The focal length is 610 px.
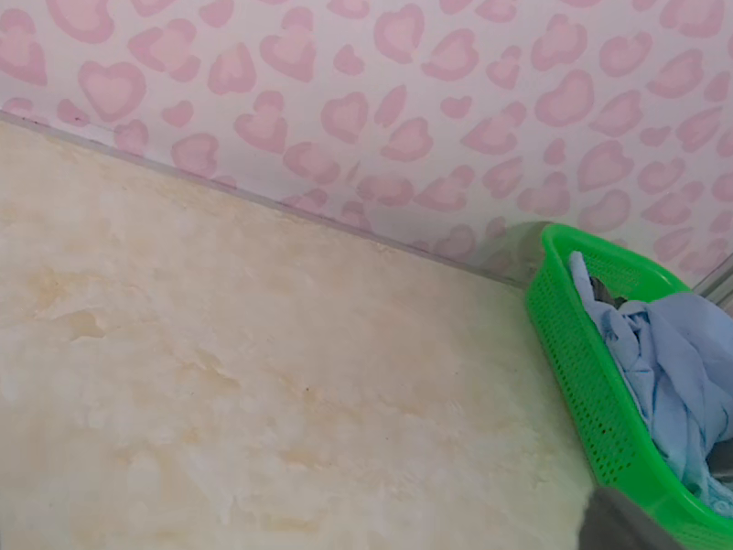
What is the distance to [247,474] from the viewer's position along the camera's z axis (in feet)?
1.65

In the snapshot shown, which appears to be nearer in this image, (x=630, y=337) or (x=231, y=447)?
(x=231, y=447)

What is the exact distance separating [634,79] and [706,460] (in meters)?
0.39

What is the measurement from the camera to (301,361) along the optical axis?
0.60 m

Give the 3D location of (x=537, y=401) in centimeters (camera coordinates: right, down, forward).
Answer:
(18.8, 12.7, 76.2)

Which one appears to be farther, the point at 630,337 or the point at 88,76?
the point at 630,337

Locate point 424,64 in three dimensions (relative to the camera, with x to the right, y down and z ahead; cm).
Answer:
(6.3, -22.5, 68.6)

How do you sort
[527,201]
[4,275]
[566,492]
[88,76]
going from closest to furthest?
[4,275] → [88,76] → [566,492] → [527,201]

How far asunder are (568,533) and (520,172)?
38.4cm

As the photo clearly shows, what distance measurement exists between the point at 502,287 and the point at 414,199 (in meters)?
0.17

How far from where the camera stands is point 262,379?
1.855ft

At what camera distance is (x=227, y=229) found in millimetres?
665

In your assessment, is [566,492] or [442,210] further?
[442,210]

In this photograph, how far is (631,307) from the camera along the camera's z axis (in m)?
0.80

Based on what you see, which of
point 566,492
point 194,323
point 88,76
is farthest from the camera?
point 566,492

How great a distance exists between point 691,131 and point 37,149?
78.4 cm

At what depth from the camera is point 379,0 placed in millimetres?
625

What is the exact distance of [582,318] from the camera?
749 millimetres

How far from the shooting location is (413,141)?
75.2 cm

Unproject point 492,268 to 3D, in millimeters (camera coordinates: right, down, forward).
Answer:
(176, -15, 929)

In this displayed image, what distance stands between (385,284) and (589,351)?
0.23 metres

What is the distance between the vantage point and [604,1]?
0.68 meters

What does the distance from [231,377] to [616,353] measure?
16.68 inches
